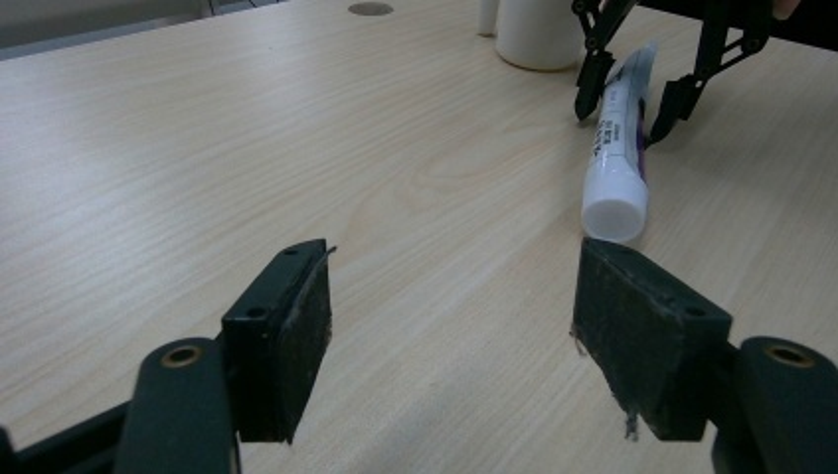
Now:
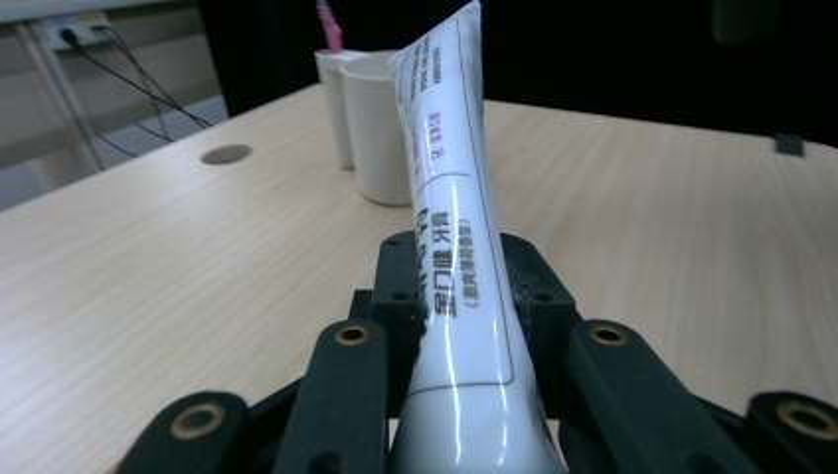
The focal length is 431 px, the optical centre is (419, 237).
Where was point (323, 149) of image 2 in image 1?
[459, 18]
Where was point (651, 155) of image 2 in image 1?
[799, 72]
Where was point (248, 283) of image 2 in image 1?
[396, 100]
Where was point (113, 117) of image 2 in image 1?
out of view
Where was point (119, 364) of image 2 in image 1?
[298, 132]
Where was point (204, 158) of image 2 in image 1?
[350, 8]
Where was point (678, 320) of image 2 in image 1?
[794, 196]
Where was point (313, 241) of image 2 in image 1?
[452, 83]
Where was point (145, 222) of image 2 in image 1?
[304, 46]
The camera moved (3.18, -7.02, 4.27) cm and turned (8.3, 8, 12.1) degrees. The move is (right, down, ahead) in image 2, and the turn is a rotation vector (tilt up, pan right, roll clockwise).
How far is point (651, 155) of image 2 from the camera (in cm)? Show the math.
Same point in image 1: (799, 72)
Lens distortion: small
With the camera's turn undone = (799, 72) rotated by (-8.3, -8, -12.1) degrees = (659, 93)
Disparity in y = 93 - 155 = -62 px
Pixels from centre = 93 - 237 = -144 px
Depth = (focal length · move down - pixels from centre · move ahead) / disparity = (431 · (-7.02) - (-144) · 4.27) / (-62) = (-3025.62 - (-614.88)) / (-62) = -2410.74 / (-62) = 38.9 cm
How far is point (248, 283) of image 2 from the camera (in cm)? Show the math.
Same point in image 1: (396, 100)
Lens distortion: small
With the camera's turn undone = (396, 100) rotated by (-8.3, -8, -12.1) degrees = (315, 178)
Disparity in y = 178 - 283 = -105 px
Pixels from centre = 178 - 237 = -59 px
Depth = (focal length · move down - pixels from centre · move ahead) / disparity = (431 · (-7.02) - (-59) · 4.27) / (-105) = (-3025.62 - (-251.93)) / (-105) = -2773.69 / (-105) = 26.4 cm
